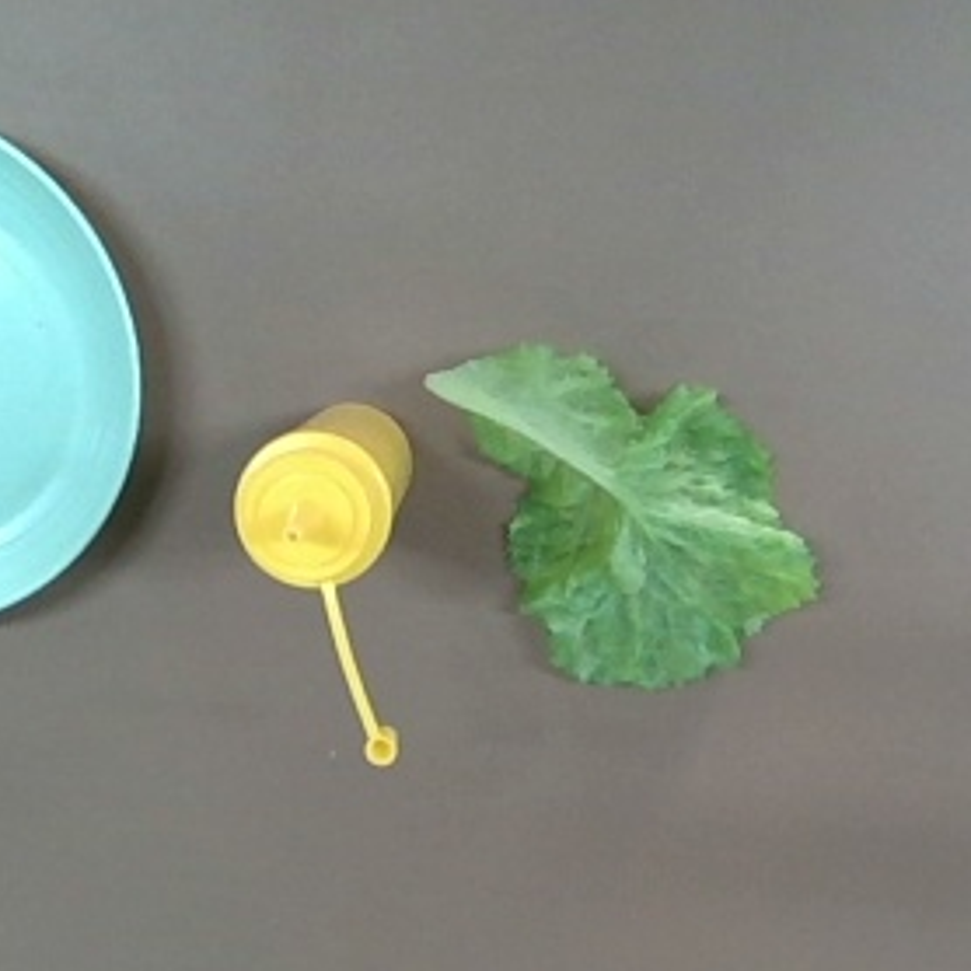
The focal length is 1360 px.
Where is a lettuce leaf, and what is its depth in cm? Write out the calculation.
Pixel: (651, 550)
Endpoints: (569, 353), (708, 673)
Span in pixels = sqrt((708 - 569)^2 + (673 - 353)^2) = 349 px
Physical span ≈ 14.1 cm
Depth = focal length * physical span / span in pixels = 1360 * 14.1 / 349 = 54.9 cm
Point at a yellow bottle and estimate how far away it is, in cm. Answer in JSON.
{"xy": [323, 483], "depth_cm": 39.5}
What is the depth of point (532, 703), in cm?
56.9
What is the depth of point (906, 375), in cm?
53.3
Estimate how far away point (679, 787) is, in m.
0.578
